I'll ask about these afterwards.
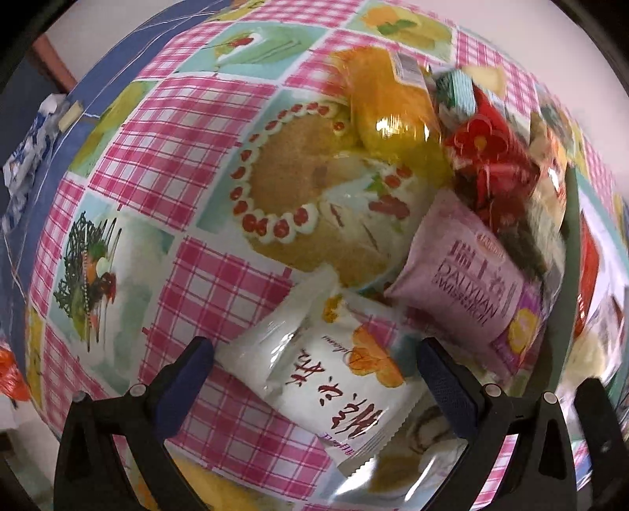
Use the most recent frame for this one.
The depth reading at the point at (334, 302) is eighty-three millimetres.
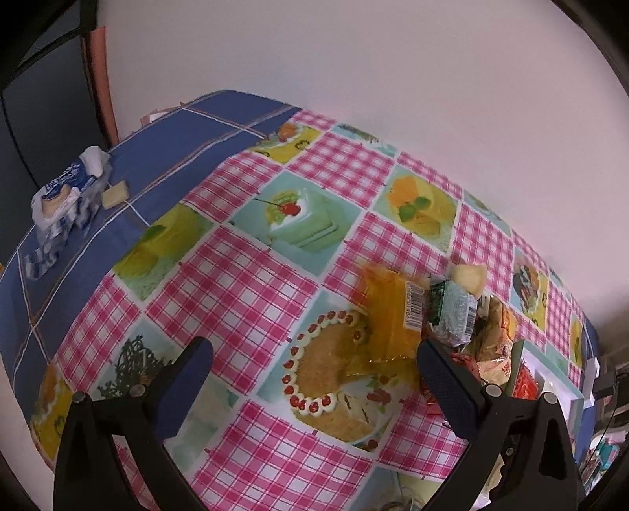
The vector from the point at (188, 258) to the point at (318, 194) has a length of one hundred sixty-seven millimetres.
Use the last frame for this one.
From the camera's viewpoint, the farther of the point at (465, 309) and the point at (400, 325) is the point at (465, 309).
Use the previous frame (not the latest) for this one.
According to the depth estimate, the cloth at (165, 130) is one hundred one millimetres from the camera.
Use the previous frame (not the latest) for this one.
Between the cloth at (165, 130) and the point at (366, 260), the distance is one hundred thirty millimetres.
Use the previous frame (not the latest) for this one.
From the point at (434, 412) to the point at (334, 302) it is sixty-seven millimetres.
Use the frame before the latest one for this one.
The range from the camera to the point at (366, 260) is ninety-one millimetres.
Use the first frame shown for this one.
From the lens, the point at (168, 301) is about eighty-nine millimetres away.
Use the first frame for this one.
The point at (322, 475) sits seventy-eight millimetres from the camera.
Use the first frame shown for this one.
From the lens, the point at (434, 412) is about eighty-two millimetres away.
